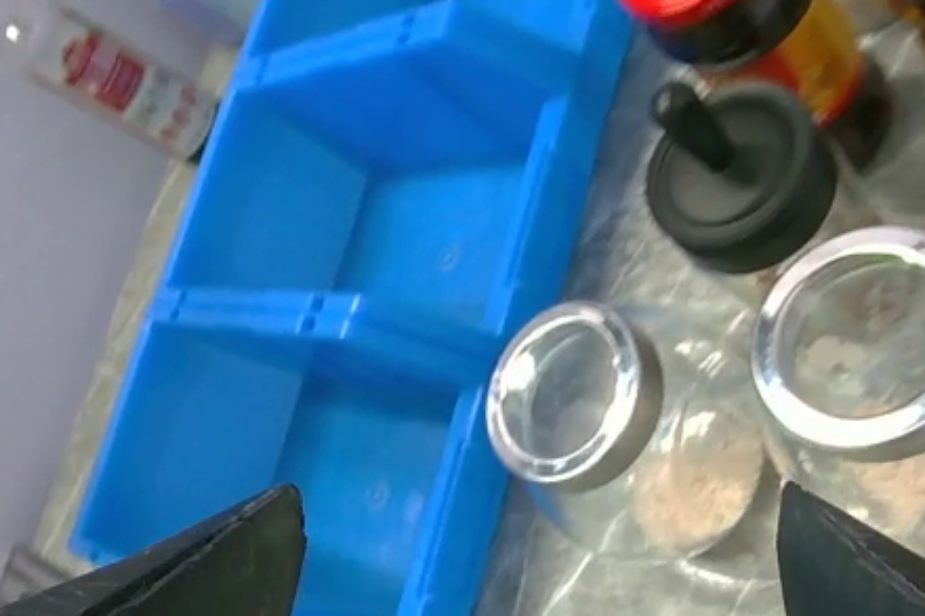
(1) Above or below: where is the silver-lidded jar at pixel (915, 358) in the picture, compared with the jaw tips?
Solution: above
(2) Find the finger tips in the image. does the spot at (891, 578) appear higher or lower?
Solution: lower
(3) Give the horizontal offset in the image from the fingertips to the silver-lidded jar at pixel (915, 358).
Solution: 10.0 centimeters to the right
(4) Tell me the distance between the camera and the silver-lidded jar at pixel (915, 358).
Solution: about 22.5 centimeters
